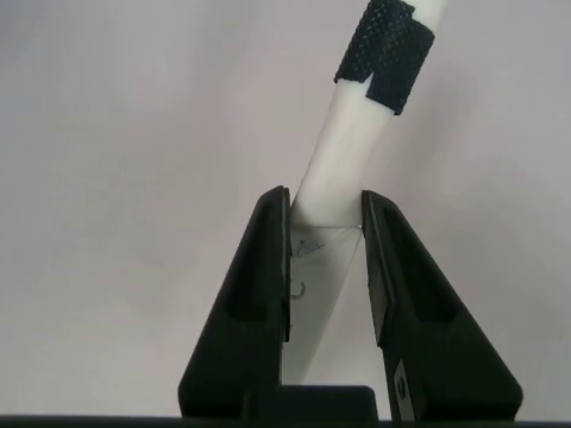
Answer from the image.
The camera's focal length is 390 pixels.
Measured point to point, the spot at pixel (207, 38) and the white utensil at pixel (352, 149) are 217 mm apart.
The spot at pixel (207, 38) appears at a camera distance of 278 mm.
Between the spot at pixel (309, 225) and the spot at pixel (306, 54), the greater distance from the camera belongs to the spot at pixel (306, 54).
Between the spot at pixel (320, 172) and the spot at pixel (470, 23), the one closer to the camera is the spot at pixel (320, 172).
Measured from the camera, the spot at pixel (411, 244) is 94 mm away.
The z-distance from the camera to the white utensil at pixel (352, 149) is 105 mm.
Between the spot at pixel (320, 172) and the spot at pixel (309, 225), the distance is 16 mm.
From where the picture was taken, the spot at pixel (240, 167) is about 259 mm away.
